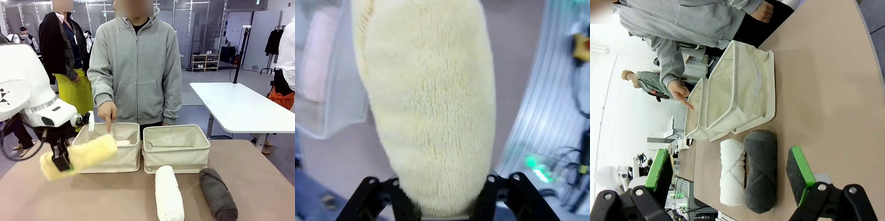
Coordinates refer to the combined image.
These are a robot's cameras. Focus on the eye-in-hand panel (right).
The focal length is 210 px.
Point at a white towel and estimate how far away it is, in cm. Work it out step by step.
Pixel: (732, 182)
Edge pixels: (721, 172), (745, 172)
Span in the image = 745 − 721 = 24 px
Real span ≈ 7.5 cm
Depth = focal length × real span ÷ span in the image = 210 × 7.5 ÷ 24 = 65.6 cm
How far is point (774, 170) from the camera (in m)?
0.496
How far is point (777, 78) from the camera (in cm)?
58.8
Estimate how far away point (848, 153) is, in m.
0.326
